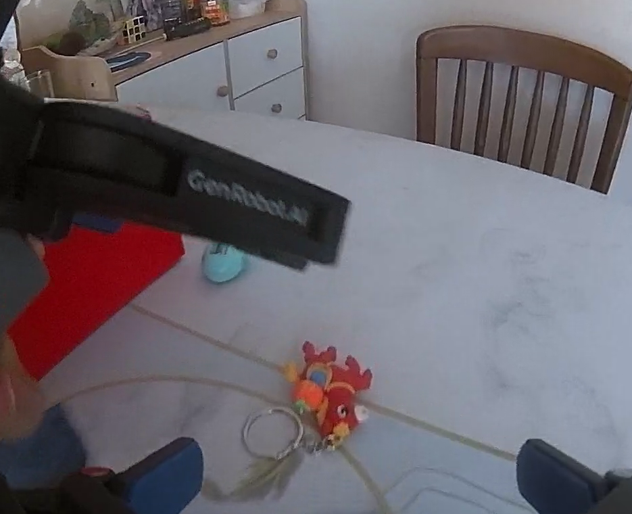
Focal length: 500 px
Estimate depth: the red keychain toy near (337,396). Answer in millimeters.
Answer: 233 mm
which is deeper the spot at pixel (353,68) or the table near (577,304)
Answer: the spot at pixel (353,68)
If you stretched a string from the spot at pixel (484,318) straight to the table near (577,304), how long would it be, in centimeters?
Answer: 6.6 cm
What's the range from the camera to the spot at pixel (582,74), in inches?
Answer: 32.8 in
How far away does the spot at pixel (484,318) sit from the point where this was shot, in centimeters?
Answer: 28.6 cm
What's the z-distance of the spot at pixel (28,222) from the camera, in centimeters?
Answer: 11.4 cm
